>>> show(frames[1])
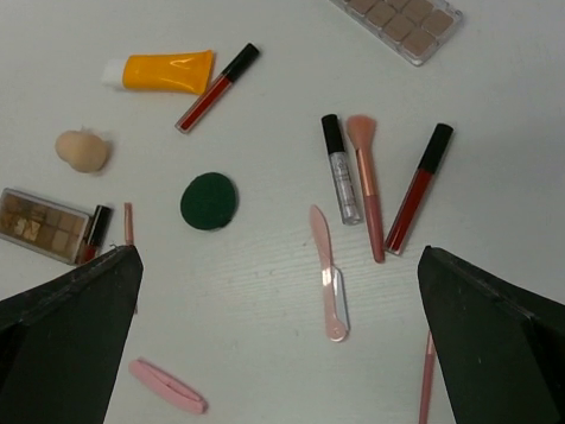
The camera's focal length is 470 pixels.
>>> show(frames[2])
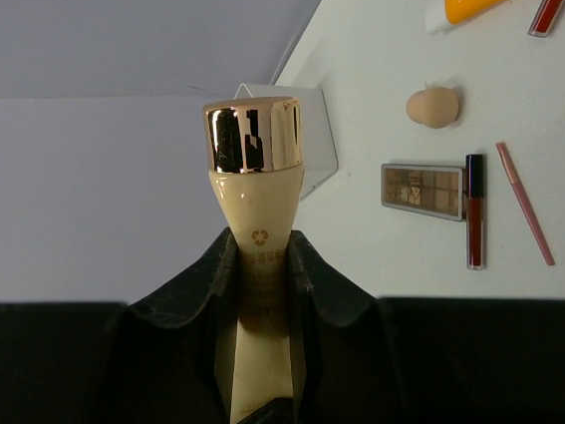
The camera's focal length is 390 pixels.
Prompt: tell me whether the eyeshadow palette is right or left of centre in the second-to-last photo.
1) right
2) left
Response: 1) right

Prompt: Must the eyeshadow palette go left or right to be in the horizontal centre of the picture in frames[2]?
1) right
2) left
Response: 2) left

